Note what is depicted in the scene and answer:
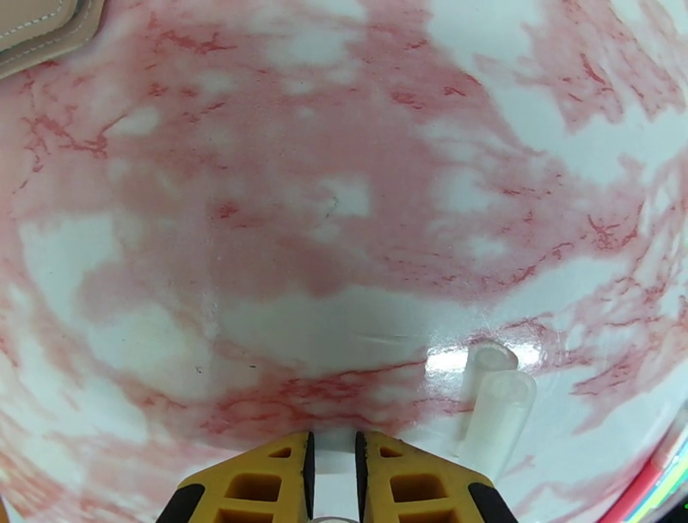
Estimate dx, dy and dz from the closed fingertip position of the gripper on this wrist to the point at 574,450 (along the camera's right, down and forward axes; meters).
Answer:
(0.090, 0.023, 0.013)

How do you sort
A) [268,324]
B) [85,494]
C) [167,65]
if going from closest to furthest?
[167,65], [268,324], [85,494]

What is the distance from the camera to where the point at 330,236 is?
0.071 meters

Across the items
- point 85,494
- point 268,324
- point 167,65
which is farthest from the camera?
point 85,494

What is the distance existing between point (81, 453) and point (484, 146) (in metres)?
0.162

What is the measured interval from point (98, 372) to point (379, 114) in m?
0.096

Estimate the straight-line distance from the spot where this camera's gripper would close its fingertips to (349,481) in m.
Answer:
0.019

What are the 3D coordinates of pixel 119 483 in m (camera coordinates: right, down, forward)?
(-0.086, 0.085, 0.102)

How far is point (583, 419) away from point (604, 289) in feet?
0.175

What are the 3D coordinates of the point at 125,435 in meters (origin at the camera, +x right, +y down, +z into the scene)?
(-0.067, 0.054, 0.091)

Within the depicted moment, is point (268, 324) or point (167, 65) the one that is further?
point (268, 324)

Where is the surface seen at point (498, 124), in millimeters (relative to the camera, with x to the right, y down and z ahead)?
(32, -28, 63)

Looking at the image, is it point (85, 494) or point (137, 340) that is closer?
point (137, 340)

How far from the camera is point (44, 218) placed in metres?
0.066

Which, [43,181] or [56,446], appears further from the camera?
[56,446]

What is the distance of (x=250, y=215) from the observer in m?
0.069

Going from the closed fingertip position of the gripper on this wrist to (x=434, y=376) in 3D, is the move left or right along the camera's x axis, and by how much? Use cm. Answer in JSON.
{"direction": "right", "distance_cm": 2.1}

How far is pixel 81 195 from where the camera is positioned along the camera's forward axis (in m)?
0.065

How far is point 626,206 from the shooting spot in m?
0.069

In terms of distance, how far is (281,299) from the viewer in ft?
0.246

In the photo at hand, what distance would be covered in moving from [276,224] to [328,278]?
0.049 feet

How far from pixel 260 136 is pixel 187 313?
0.041m

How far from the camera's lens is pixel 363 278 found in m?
0.074

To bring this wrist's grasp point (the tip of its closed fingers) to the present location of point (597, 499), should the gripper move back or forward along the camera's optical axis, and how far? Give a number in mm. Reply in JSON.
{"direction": "forward", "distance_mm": 38}

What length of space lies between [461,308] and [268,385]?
48 millimetres

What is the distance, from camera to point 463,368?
0.273ft

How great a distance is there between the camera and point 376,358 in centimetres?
8.1
